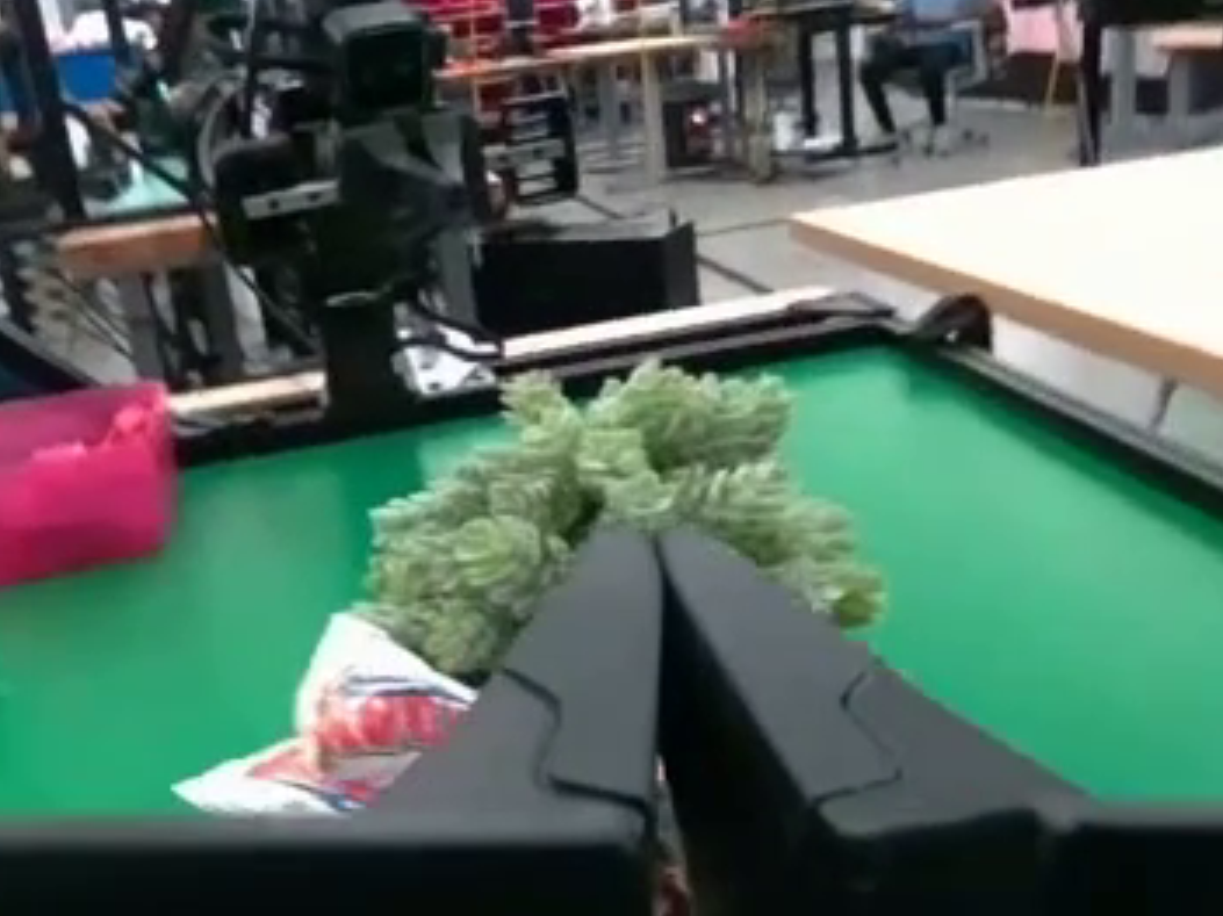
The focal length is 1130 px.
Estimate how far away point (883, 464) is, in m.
0.600
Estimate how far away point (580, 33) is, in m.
4.788
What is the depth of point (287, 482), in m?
0.717
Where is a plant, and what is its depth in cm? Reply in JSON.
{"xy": [583, 489], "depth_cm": 30.5}
